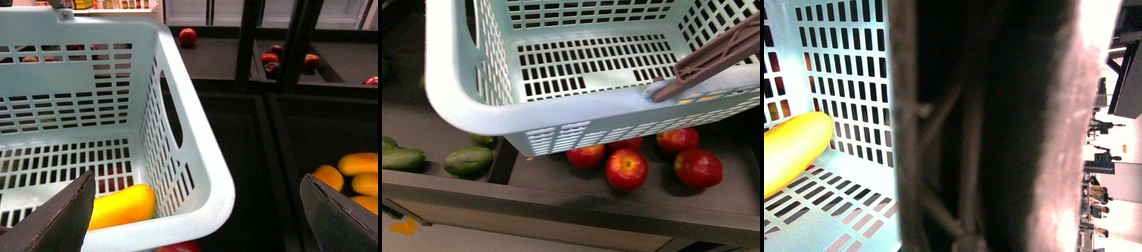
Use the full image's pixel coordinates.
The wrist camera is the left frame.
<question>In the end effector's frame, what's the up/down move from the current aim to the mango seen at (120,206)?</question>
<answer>167 mm down</answer>
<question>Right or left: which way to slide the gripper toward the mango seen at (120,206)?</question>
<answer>left</answer>
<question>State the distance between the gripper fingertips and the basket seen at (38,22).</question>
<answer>roughly 296 mm</answer>
